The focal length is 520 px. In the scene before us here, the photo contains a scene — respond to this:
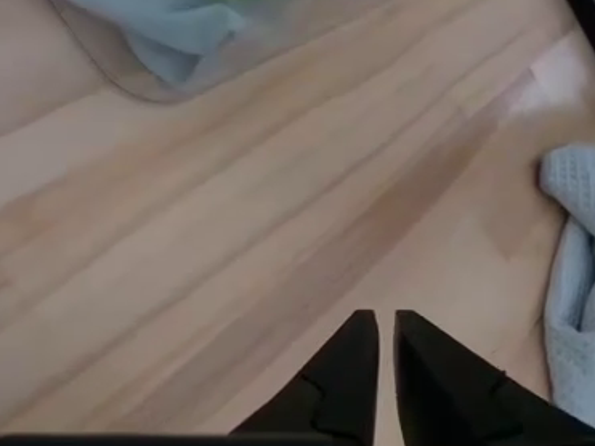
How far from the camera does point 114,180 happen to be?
228 millimetres

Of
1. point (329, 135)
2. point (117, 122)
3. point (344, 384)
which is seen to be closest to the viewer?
point (344, 384)

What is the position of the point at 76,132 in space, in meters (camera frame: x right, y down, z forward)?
(-0.091, -0.037, 0.225)

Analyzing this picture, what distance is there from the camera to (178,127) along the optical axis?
0.249m

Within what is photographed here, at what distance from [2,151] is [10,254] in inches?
1.58

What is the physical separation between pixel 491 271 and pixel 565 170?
4.28 inches

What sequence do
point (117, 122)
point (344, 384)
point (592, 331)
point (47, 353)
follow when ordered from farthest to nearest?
point (592, 331)
point (117, 122)
point (47, 353)
point (344, 384)

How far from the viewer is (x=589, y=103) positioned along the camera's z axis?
0.452m

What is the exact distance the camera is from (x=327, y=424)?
60 mm

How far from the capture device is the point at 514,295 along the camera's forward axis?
0.338 metres

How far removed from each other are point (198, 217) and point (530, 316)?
0.238m

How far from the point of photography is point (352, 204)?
28.8 cm

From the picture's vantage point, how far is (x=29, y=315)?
200 mm

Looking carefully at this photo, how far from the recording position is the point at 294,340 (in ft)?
0.821

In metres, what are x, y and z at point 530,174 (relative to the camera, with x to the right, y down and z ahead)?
(0.177, -0.037, 0.381)

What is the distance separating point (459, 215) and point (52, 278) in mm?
236

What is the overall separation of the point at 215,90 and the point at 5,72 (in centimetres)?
8.8

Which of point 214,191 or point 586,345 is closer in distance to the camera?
point 214,191

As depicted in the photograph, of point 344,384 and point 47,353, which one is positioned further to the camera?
point 47,353

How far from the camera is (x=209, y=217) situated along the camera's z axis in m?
0.245

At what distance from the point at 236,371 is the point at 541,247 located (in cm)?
25.1

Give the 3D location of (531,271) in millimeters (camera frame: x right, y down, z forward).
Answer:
(167, 35, 354)

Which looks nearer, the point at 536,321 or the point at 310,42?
the point at 310,42
